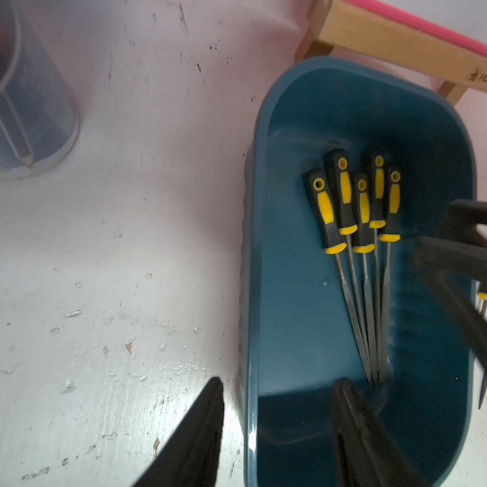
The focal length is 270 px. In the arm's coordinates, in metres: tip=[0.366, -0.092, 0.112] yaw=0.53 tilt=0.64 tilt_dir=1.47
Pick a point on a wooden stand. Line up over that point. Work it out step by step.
Wooden stand: at (345, 26)
Going straight down, the gripper lands at: (247, 358)
Offset right in the image ≈ 0.062 m
Offset up in the image ≈ 0.171 m
Image right, in the arm's axes = (cos(yaw), sin(yaw)) = (cos(0.53), sin(0.53)) = (0.863, 0.506)
Image up, in the arm's axes = (-sin(yaw), cos(yaw)) = (-0.506, 0.863)
Move = offset right × image right + offset up × image up = 0.062 × (0.863, 0.506) + 0.171 × (-0.506, 0.863) = (-0.033, 0.179) m
New position = tip + move = (0.366, -0.092) + (-0.033, 0.179) = (0.333, 0.087) m
Distance to move = √((-0.033)² + 0.179²) = 0.182 m
Lined up before moving (within 0.02 m)? 0.182 ≥ 0.02, so no
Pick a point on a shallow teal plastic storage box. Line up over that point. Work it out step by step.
Shallow teal plastic storage box: at (334, 104)
Going straight down, the gripper lands at: (247, 358)
Offset right in the image ≈ 0.068 m
Offset up in the image ≈ 0.138 m
Image right, in the arm's axes = (cos(yaw), sin(yaw)) = (cos(0.53), sin(0.53)) = (0.863, 0.506)
Image up, in the arm's axes = (-sin(yaw), cos(yaw)) = (-0.506, 0.863)
Move = offset right × image right + offset up × image up = 0.068 × (0.863, 0.506) + 0.138 × (-0.506, 0.863) = (-0.011, 0.154) m
New position = tip + move = (0.366, -0.092) + (-0.011, 0.154) = (0.355, 0.062) m
Distance to move = √((-0.011)² + 0.154²) = 0.154 m
Lined up before moving (within 0.02 m)? 0.154 ≥ 0.02, so no
